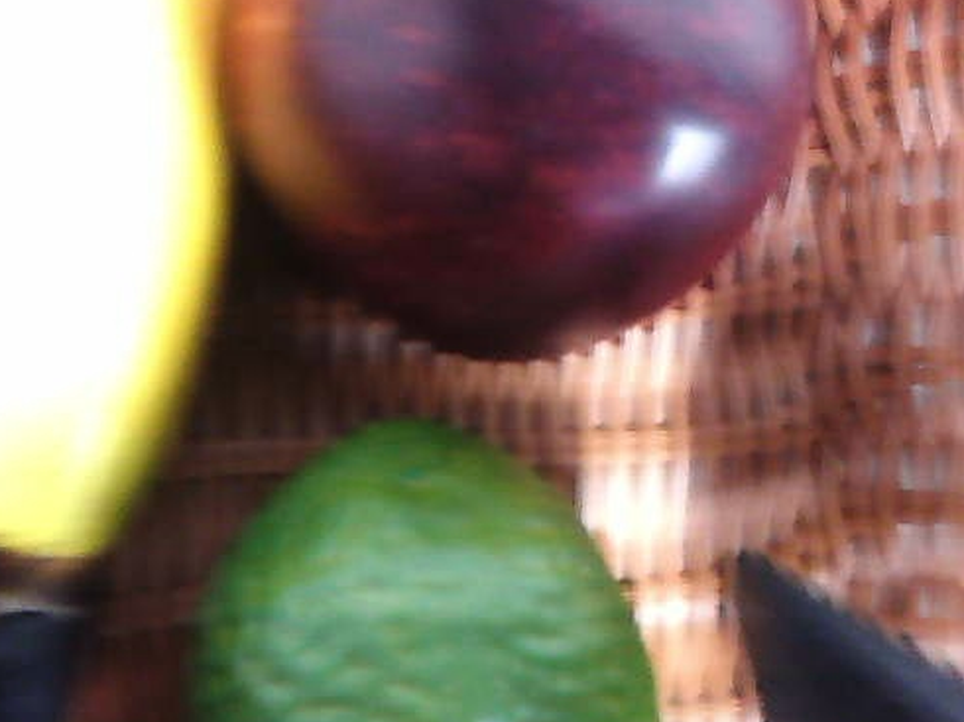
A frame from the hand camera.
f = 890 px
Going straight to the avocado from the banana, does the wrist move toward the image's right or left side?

right

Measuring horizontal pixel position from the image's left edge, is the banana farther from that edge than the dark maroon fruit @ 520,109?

no

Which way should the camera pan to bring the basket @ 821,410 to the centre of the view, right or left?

right

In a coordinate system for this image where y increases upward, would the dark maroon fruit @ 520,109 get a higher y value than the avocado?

yes

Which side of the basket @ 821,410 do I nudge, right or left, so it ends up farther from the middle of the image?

left

